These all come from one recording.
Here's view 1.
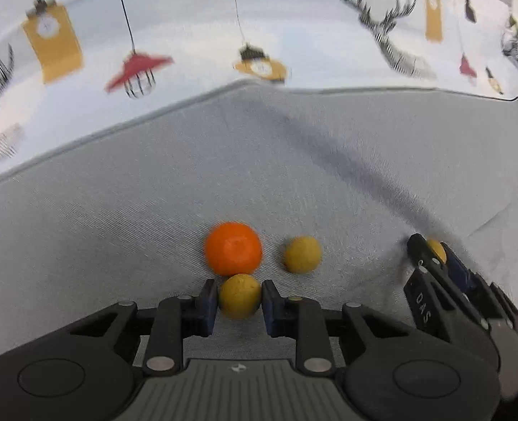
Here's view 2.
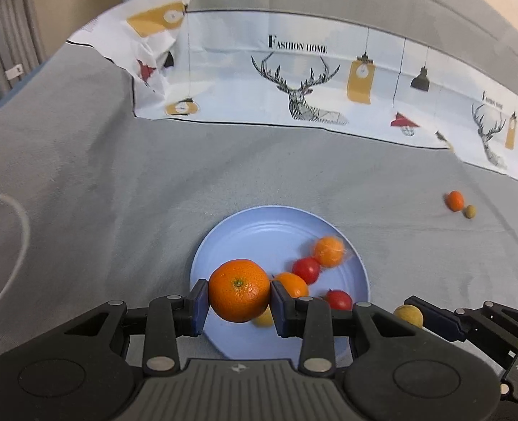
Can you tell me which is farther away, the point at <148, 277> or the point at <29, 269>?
The more distant is the point at <148, 277>.
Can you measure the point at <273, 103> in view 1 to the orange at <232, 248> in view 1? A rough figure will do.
The distance is about 14 centimetres.
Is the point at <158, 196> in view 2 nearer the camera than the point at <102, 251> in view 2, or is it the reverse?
It looks like the point at <102, 251> in view 2 is nearer.
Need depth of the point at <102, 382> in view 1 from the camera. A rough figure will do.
Estimated at 4 centimetres.
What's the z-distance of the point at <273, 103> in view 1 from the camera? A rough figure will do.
23 centimetres, roughly.
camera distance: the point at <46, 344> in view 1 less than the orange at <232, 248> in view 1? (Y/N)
Y.
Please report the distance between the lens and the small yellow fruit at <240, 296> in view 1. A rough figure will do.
That's 13 centimetres.
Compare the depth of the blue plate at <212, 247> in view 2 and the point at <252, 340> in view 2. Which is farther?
The blue plate at <212, 247> in view 2 is deeper.
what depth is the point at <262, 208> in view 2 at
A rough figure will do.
I'd say 32 centimetres.
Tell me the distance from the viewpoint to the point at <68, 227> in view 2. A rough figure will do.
Looks like 22 centimetres.
